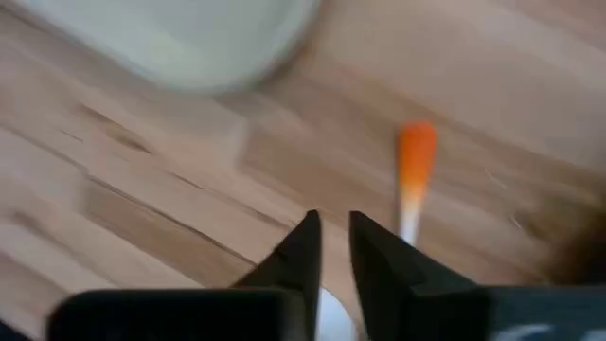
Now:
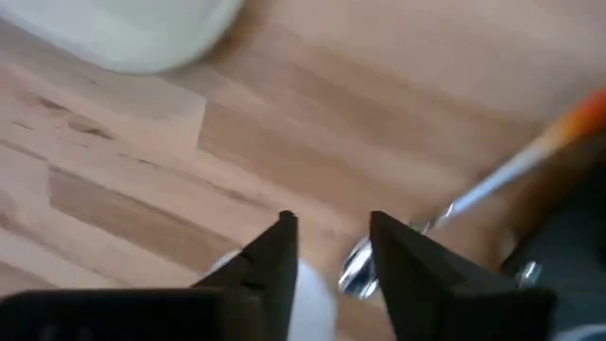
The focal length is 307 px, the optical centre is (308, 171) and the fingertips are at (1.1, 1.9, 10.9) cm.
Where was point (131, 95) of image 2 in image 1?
[178, 113]
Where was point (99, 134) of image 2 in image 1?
[141, 149]
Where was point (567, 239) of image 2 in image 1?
out of view
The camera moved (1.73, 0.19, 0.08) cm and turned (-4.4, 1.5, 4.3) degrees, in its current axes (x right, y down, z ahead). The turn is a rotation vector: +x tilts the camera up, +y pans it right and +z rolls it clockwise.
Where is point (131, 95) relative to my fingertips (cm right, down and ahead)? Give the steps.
Same point in image 1: (178, 113)
Lens distortion: small
With the camera's turn undone = (178, 113) rotated by (4.4, -1.5, -4.3) degrees = (161, 98)
Shift in x = 161 - 131 = 30 px
Pixels from centre = 161 - 308 = -147 px
Depth = (focal length * move right - pixels from centre * move ahead) / shift = (307 * 1.73 - (-147) * 0.08) / 30 = (531.11 - (-11.76)) / 30 = 542.87 / 30 = 18.1 cm
Right of the camera = (x - centre x) * depth / focal length = (131 - 308) * 18.1 / 307 = -10.4 cm
Down from the camera = (y - centre y) * depth / focal length = (95 - 171) * 18.1 / 307 = -4.5 cm
From the fingertips = (right, down, depth) - fingertips = (-10.4, -4.5, 18.1) - (1.1, 1.9, 10.9) = (-11.5, -6.4, 7.2) cm
Would closing now pinch that exact spot? no
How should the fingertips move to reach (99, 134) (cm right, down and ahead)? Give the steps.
Same point in image 1: (141, 149)
Lens distortion: small
With the camera's turn undone = (141, 149) rotated by (4.4, -1.5, -4.3) degrees = (127, 138)
Shift in x = 127 - 99 = 28 px
Pixels from centre = 127 - 308 = -181 px
Depth = (focal length * move right - pixels from centre * move ahead) / shift = (307 * 1.73 - (-181) * 0.08) / 28 = (531.11 - (-14.48)) / 28 = 545.59 / 28 = 19.5 cm
Right of the camera = (x - centre x) * depth / focal length = (99 - 308) * 19.5 / 307 = -13.3 cm
Down from the camera = (y - centre y) * depth / focal length = (134 - 171) * 19.5 / 307 = -2.4 cm
From the fingertips = (right, down, depth) - fingertips = (-13.3, -2.4, 19.5) - (1.1, 1.9, 10.9) = (-14.4, -4.3, 8.6) cm
Would closing now pinch that exact spot? no
